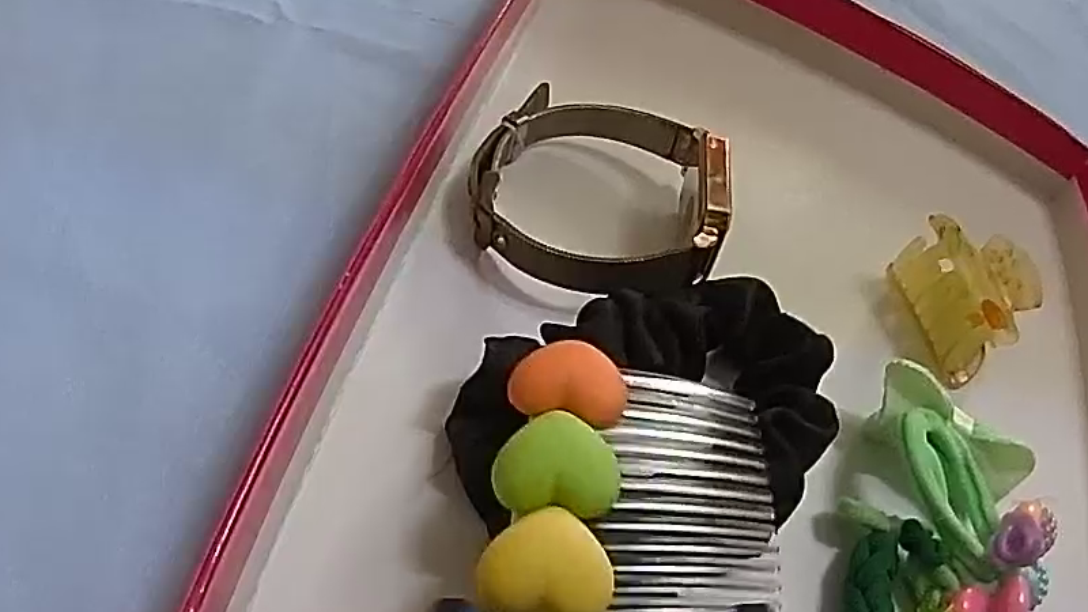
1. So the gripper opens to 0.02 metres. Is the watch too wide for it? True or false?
True
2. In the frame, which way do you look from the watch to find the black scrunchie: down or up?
Down
